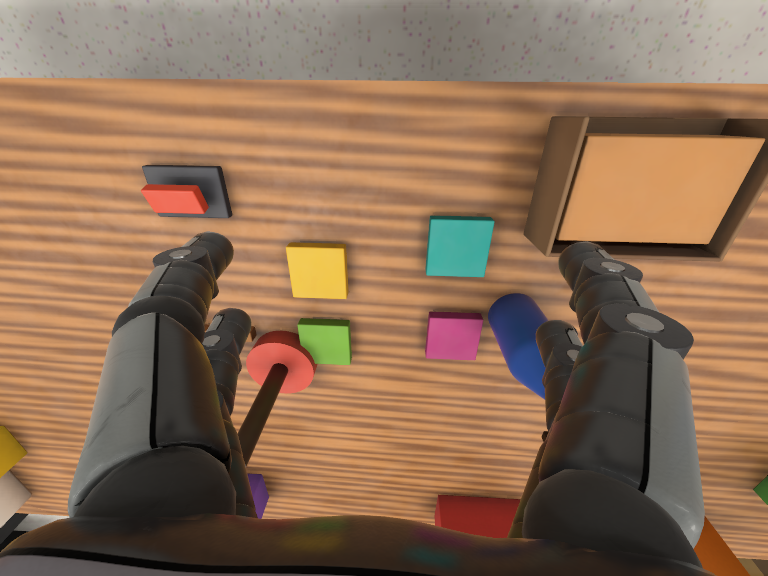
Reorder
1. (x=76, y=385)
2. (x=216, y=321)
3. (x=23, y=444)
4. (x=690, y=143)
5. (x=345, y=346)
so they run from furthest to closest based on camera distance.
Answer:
1. (x=23, y=444)
2. (x=76, y=385)
3. (x=345, y=346)
4. (x=690, y=143)
5. (x=216, y=321)

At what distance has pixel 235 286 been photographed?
1.465 ft

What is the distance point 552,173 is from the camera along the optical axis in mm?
319

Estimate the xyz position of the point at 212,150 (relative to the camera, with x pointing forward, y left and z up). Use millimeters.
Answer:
(359, 198, 158)

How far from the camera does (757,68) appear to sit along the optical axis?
2.916ft

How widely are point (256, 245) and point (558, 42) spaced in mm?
1033

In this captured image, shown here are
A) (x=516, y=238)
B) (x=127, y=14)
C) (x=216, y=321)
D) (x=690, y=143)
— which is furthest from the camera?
(x=127, y=14)

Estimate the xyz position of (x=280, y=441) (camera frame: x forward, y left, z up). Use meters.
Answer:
(0.615, 0.204, -0.303)

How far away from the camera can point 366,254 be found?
1.354 ft

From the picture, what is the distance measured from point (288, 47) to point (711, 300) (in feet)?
3.734

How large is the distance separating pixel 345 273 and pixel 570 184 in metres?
0.269

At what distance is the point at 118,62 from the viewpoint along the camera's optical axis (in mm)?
956

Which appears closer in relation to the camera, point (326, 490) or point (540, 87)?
point (540, 87)

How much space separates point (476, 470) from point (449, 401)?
0.209 metres

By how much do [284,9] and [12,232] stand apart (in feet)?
2.854

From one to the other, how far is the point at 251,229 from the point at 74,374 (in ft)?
1.521

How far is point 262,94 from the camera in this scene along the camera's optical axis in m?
0.330

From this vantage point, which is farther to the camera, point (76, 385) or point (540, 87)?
point (76, 385)

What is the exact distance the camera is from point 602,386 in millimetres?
55

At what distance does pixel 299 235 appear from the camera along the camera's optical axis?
15.92 inches

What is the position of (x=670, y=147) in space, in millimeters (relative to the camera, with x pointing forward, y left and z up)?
(282, -260, 127)

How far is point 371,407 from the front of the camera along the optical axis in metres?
0.555

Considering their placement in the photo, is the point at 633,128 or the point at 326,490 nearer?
the point at 633,128
